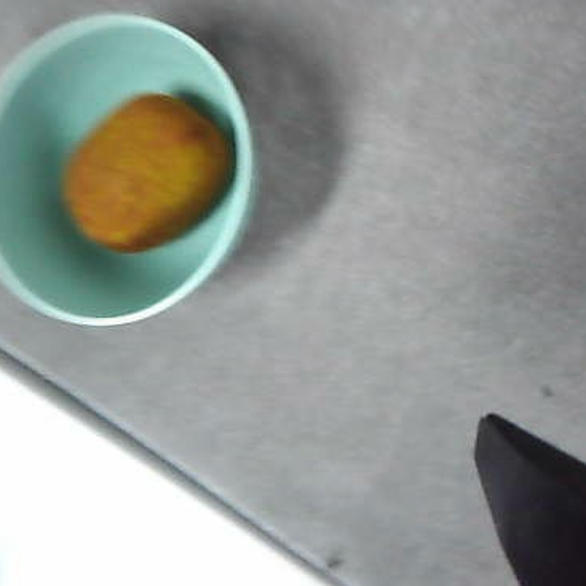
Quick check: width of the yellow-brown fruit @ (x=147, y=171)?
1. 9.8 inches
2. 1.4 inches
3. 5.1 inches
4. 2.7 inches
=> 4
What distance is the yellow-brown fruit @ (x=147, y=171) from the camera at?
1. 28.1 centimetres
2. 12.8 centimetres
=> 1
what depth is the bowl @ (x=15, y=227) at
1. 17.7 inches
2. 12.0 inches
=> 2
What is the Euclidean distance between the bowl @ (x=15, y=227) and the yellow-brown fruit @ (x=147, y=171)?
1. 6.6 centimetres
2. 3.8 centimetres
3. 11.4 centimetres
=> 1
